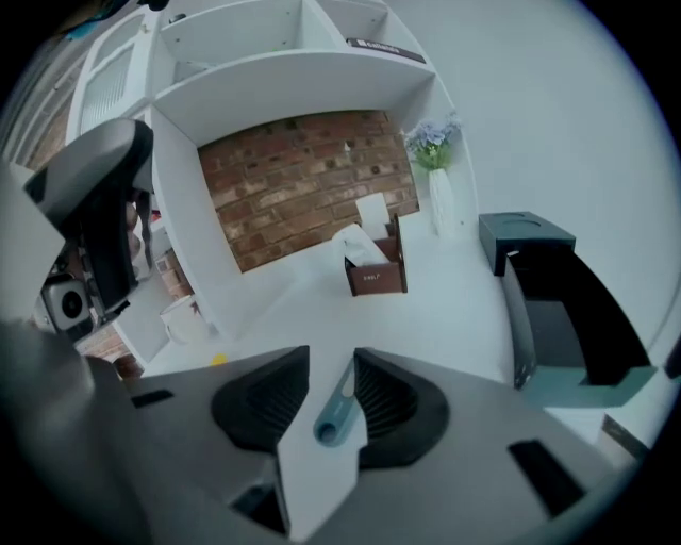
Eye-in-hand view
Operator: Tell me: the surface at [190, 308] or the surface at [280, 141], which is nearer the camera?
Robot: surface at [190, 308]
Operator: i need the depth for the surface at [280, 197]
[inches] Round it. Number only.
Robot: 20
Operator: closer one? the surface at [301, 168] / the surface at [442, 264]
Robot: surface at [442, 264]
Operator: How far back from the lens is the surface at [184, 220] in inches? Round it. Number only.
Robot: 9
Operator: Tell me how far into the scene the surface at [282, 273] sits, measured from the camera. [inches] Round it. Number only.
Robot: 19
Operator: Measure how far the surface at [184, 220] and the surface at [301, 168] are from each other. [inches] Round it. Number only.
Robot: 16
